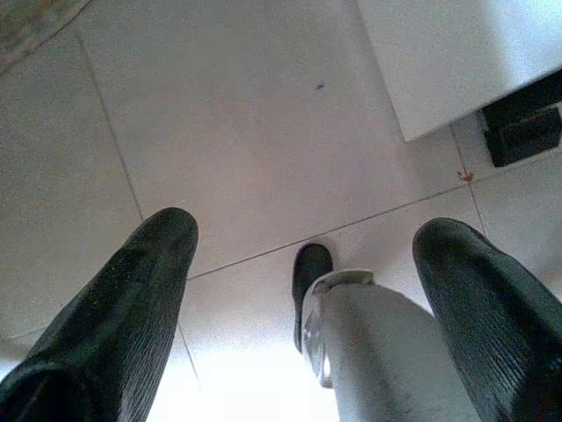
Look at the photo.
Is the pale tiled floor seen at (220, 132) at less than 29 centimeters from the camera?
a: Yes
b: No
b
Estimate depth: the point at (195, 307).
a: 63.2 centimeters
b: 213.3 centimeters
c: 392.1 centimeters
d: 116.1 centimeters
a
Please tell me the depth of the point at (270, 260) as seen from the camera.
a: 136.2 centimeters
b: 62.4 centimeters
b
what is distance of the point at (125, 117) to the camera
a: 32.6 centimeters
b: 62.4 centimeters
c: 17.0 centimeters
b
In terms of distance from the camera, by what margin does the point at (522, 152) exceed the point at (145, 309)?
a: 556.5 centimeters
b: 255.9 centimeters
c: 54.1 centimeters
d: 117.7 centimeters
c
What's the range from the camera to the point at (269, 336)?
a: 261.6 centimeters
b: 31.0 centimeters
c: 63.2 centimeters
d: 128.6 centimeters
c
